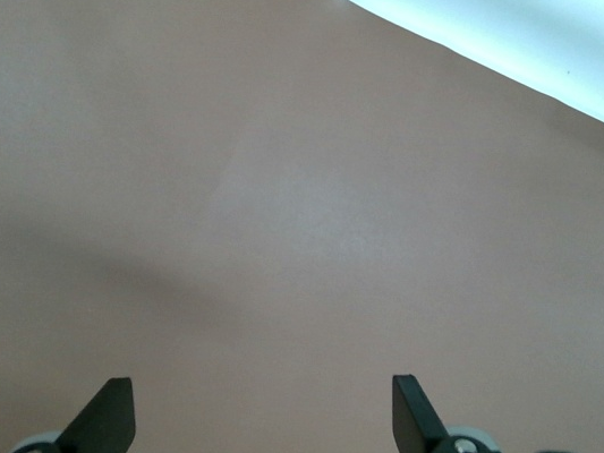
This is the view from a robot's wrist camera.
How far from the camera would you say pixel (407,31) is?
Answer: 646 mm
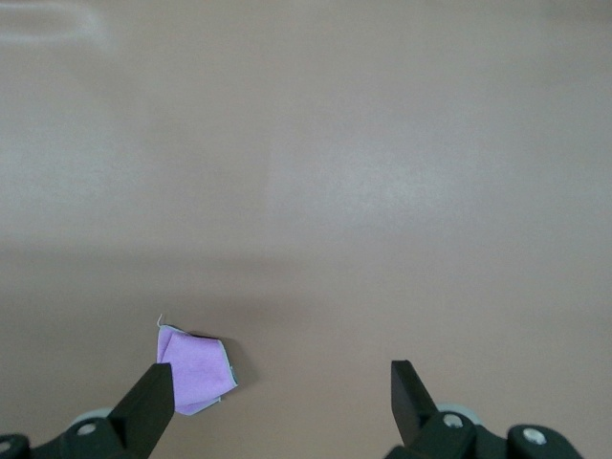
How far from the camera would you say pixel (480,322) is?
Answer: 606 mm
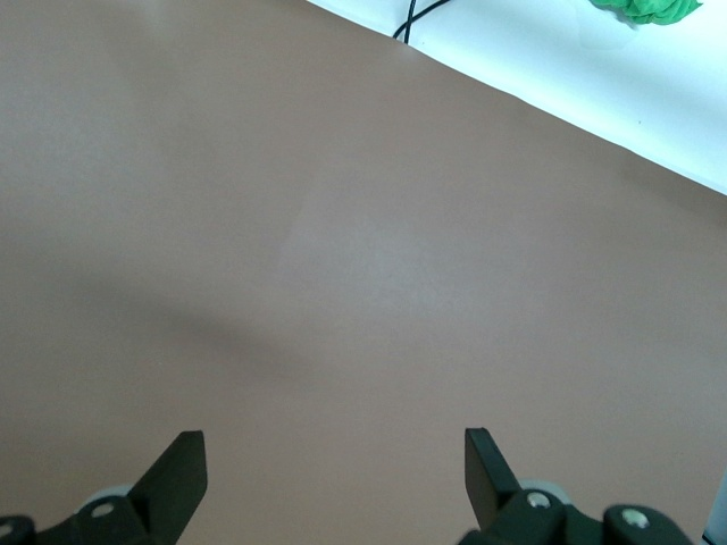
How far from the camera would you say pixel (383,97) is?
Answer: 632 mm
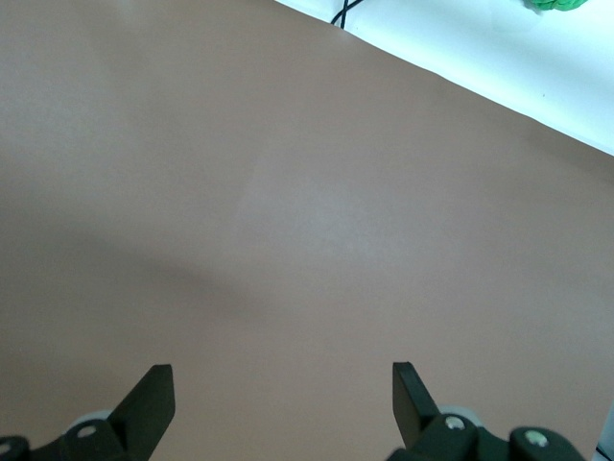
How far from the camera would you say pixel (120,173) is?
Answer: 591 mm
